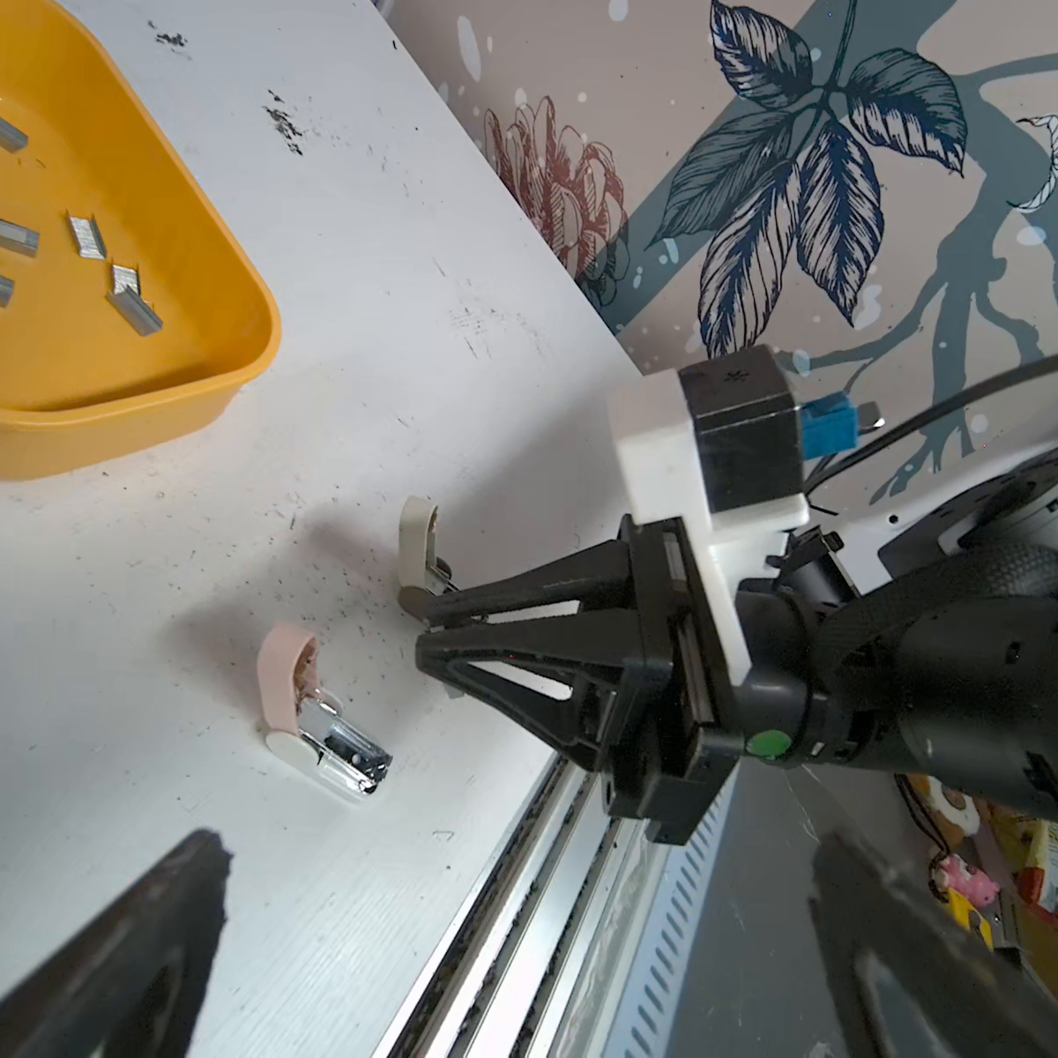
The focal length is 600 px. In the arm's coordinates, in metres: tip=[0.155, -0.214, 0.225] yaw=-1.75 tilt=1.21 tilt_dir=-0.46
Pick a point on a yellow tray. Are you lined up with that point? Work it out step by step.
Yellow tray: at (24, 391)
Where the gripper would land, going straight down: (180, 950)
Error right in the image ≈ -0.134 m
Error up in the image ≈ 0.200 m
Image right, in the arm's axes = (cos(yaw), sin(yaw)) = (cos(-1.75), sin(-1.75)) = (-0.178, -0.984)
Image up, in the arm's axes = (-sin(yaw), cos(yaw)) = (0.984, -0.178)
Move = error right × image right + error up × image up = -0.134 × (-0.178, -0.984) + 0.200 × (0.984, -0.178) = (0.221, 0.096) m
New position = tip + move = (0.155, -0.214) + (0.221, 0.096) = (0.376, -0.118) m
Distance to move = √(0.221² + 0.096²) = 0.241 m
Lined up (within 0.02 m)? 0.241 ≥ 0.02, so no
